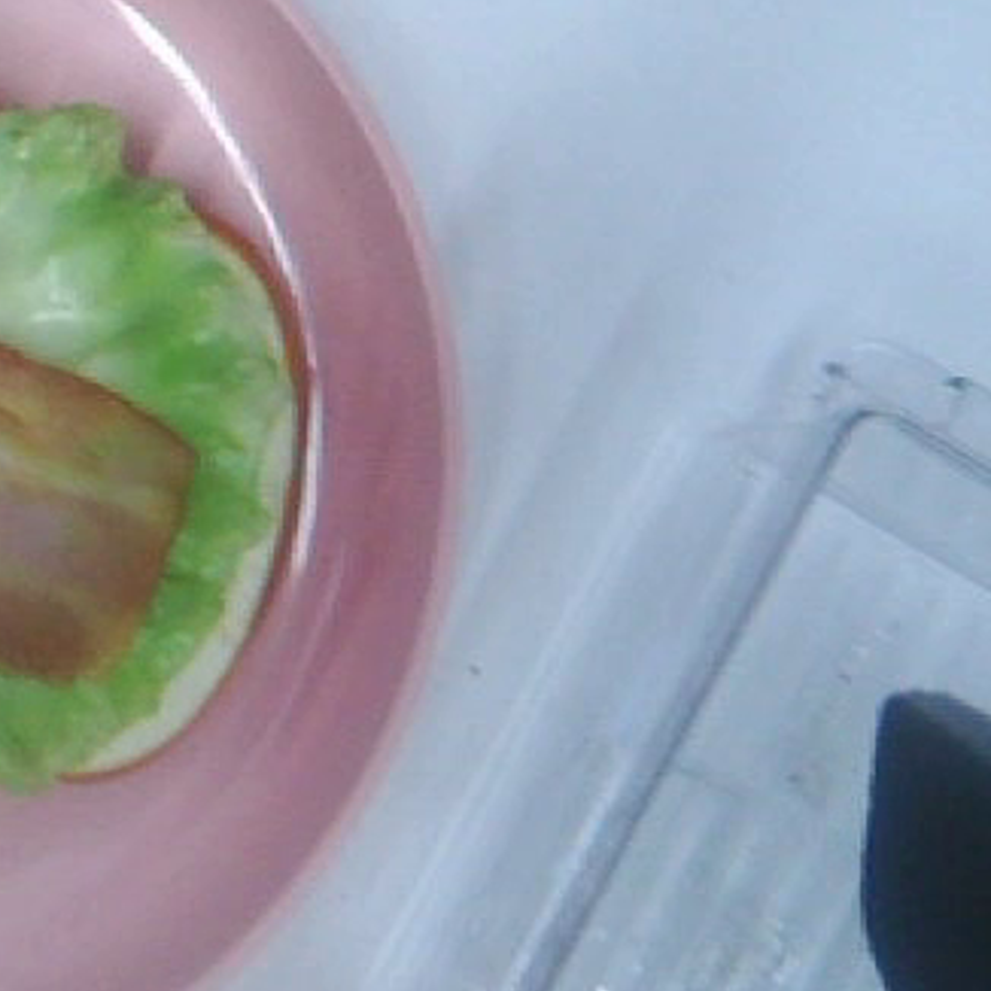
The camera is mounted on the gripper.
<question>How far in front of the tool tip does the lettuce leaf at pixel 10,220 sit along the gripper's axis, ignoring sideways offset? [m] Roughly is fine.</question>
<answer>0.12 m more.</answer>
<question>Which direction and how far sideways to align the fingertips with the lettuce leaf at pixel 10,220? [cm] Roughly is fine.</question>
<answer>Looks like 4 cm to the left.</answer>
